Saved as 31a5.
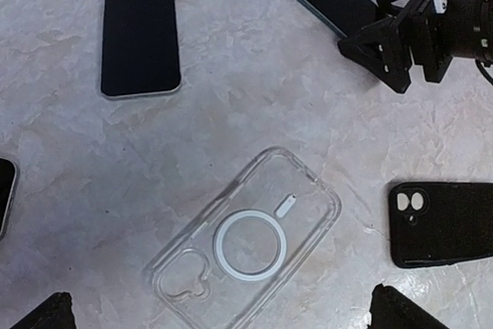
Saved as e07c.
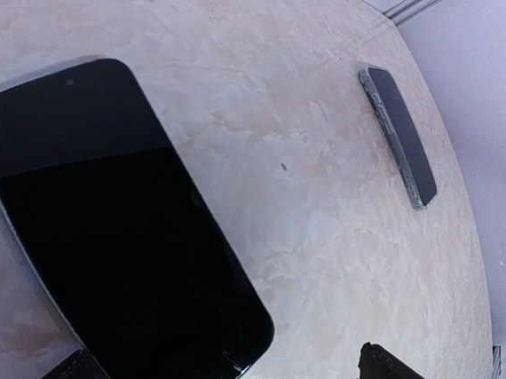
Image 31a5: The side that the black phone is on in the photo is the right.
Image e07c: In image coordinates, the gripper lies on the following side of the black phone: right.
